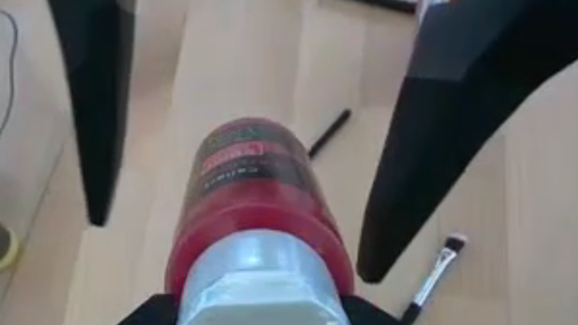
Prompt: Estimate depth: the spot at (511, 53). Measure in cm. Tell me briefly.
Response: The z-distance from the camera to the spot at (511, 53) is 14.0cm.

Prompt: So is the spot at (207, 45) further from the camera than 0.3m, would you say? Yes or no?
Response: Yes

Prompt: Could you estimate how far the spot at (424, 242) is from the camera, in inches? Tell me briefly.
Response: The spot at (424, 242) has a depth from the camera of 16.0in.

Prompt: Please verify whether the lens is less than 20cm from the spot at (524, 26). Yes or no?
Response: Yes

